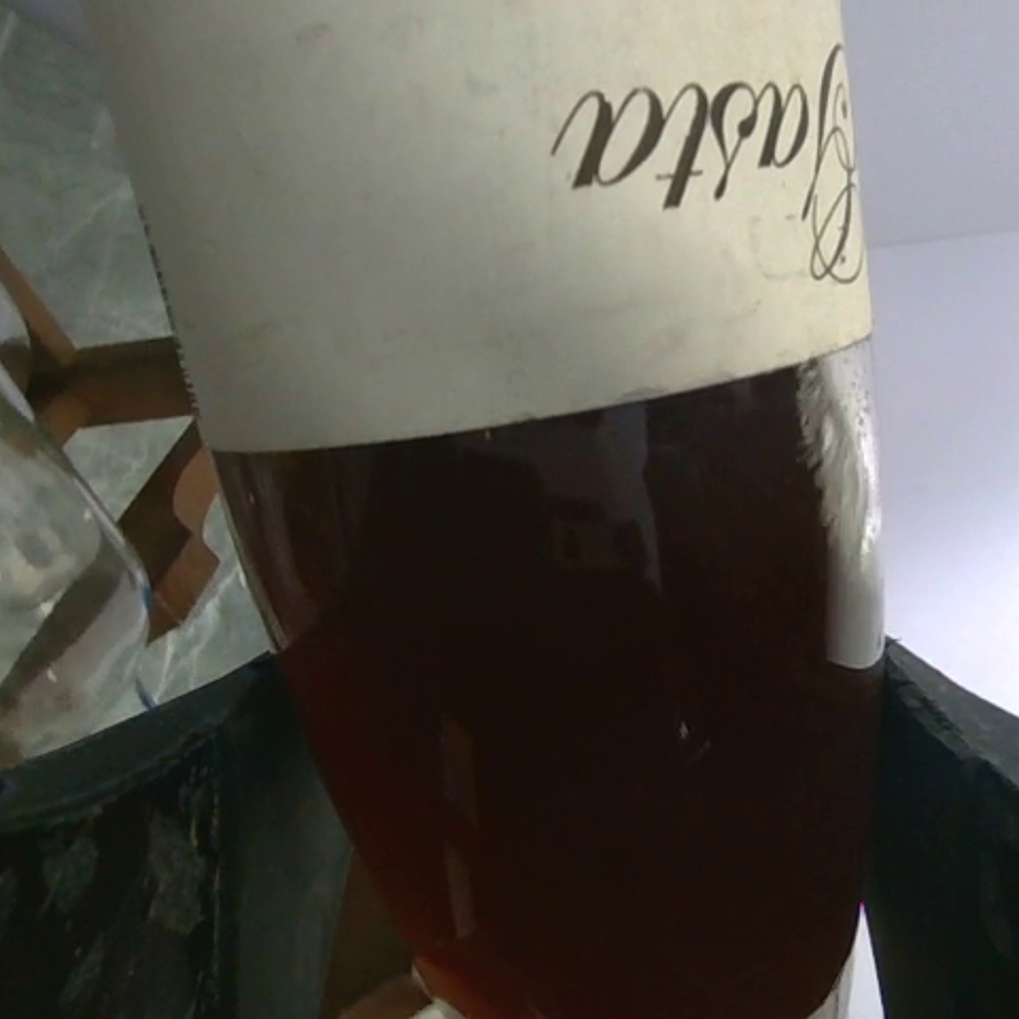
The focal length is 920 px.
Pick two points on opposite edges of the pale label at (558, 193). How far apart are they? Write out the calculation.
Real size ≈ 6.5 cm
Edge pixels: (150, 228), (857, 169)
Apparent size = √((857 − 150)² + (228 − 169)²) = 709 px
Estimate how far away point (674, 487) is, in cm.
7.9
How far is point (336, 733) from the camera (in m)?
0.10
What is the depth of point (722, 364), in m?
0.08
